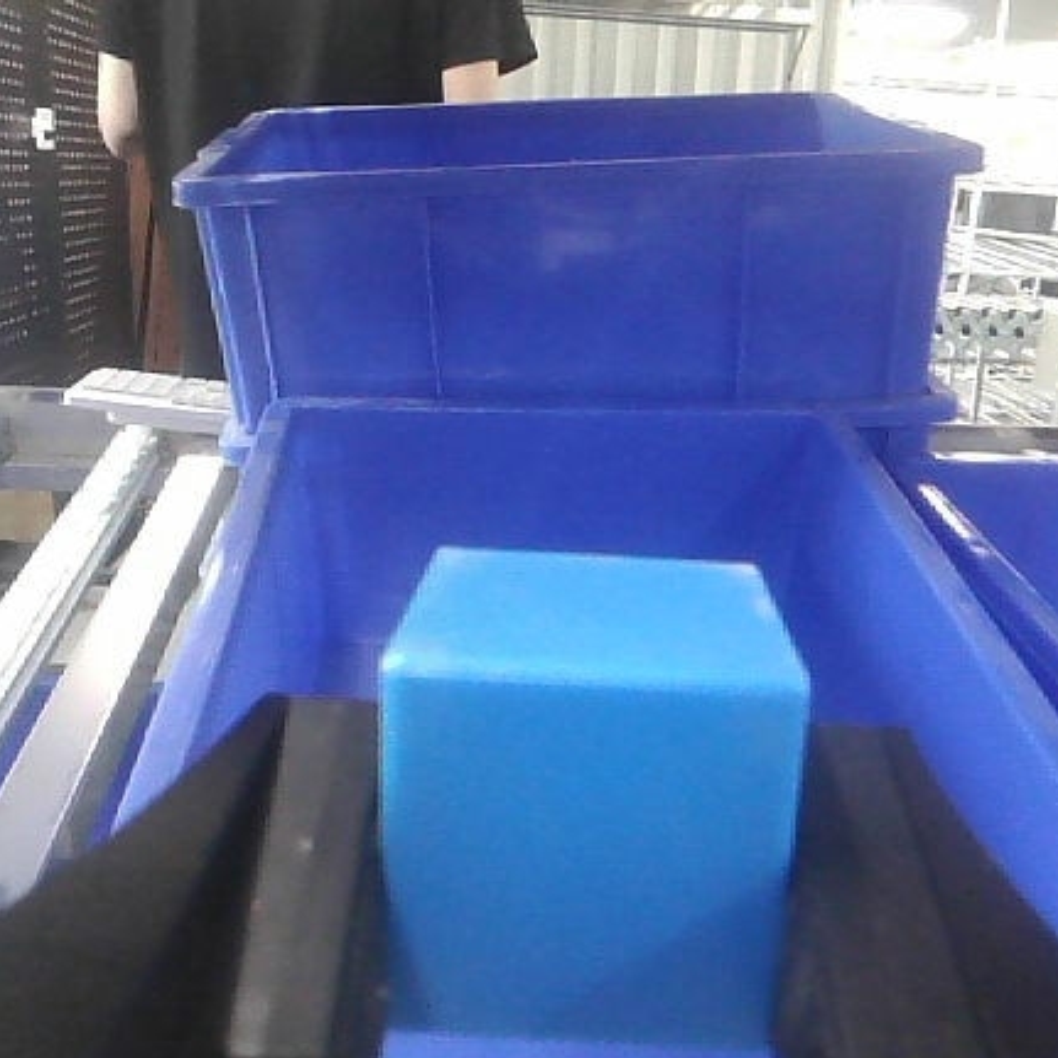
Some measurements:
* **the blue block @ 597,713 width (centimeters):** 3.4
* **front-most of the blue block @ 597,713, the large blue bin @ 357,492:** blue block
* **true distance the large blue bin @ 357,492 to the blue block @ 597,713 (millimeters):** 636
